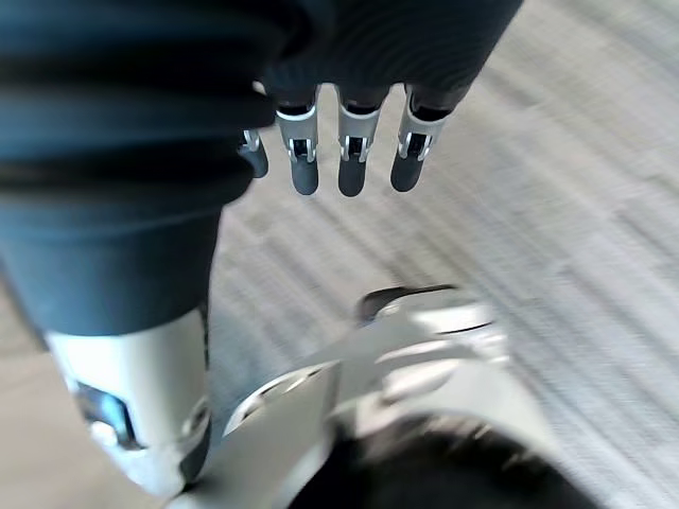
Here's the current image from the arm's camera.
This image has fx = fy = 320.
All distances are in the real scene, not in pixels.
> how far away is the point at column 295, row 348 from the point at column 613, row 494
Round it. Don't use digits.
fifty-nine centimetres
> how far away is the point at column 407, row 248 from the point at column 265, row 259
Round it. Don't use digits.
twenty-nine centimetres
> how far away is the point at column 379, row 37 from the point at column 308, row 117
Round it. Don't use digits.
seven centimetres
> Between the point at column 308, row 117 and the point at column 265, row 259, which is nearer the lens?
the point at column 308, row 117
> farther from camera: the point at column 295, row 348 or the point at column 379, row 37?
the point at column 295, row 348
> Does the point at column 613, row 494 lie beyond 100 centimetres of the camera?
no
